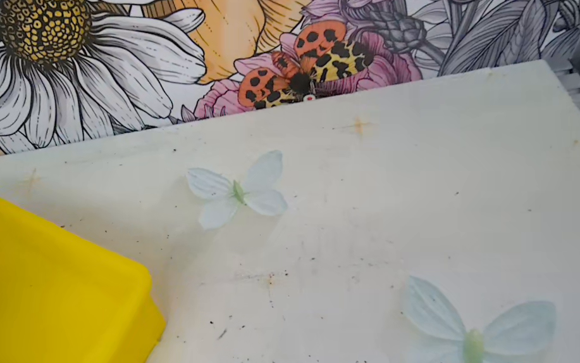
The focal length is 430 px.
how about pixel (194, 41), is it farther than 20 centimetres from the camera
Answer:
yes
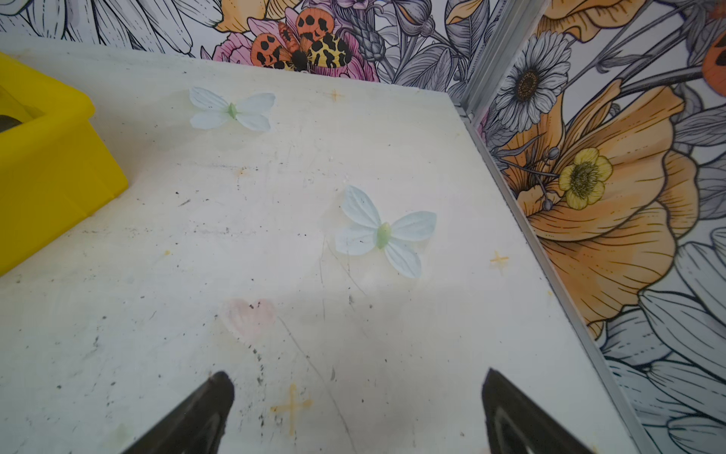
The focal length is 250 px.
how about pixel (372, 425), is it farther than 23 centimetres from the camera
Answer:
no
